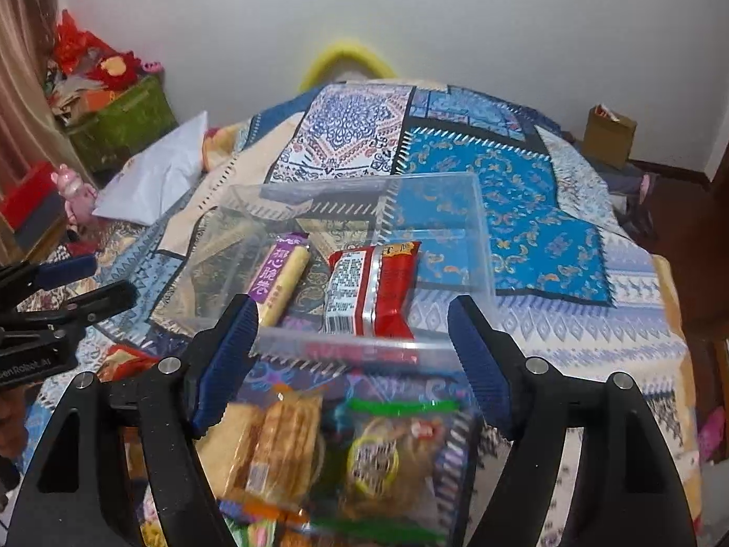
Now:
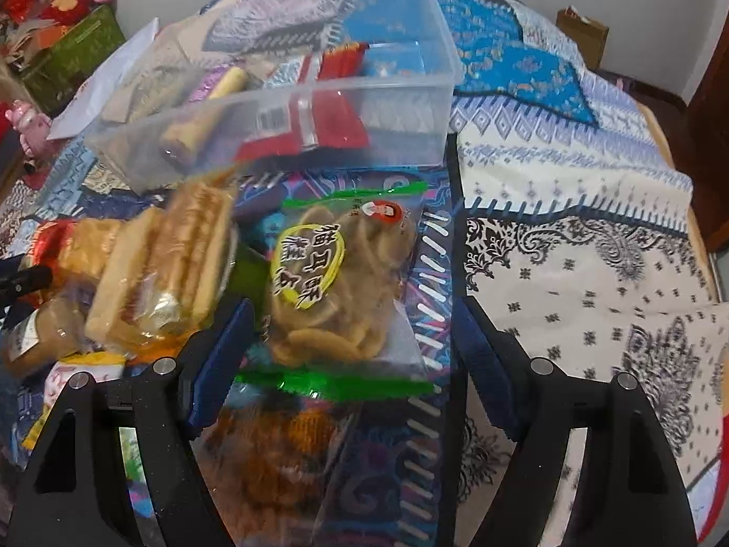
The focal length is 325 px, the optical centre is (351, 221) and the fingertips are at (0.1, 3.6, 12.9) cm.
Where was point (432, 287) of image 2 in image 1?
[453, 466]
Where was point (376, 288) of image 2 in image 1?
[415, 476]
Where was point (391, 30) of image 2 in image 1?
[441, 210]
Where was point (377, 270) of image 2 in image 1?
[417, 465]
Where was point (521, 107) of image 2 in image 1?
[545, 303]
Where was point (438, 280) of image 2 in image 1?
[457, 461]
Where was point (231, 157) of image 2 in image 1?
[303, 347]
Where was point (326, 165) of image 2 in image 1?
[382, 365]
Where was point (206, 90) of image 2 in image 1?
[274, 269]
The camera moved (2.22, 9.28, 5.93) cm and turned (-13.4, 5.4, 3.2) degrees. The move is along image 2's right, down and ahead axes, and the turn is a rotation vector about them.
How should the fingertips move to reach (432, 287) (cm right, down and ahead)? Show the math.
Match in image 1: (453, 466)
Lens distortion: too large to triangulate
Estimated depth: about 15.4 cm
Right of the camera: about 4.0 cm
Down from the camera: about 3.3 cm
From the fingertips = (right, down, depth) - fingertips = (4.0, 3.3, 15.4) - (0.1, 3.6, 12.9) = (3.9, -0.3, 2.5) cm
Between the fingers? no
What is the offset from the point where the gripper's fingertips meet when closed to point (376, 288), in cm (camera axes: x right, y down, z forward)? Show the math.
Match in image 1: (415, 476)
Lens distortion: too large to triangulate
Estimated depth: about 13.4 cm
Right of the camera = (x - centre x) * depth / focal length = (376 - 351) * 13.4 / 325 = 1.0 cm
Down from the camera = (y - centre y) * depth / focal length = (288 - 221) * 13.4 / 325 = 2.8 cm
From the fingertips = (right, down, depth) - fingertips = (1.0, 2.8, 13.4) - (0.1, 3.6, 12.9) = (0.9, -0.8, 0.5) cm
Between the fingers? maybe
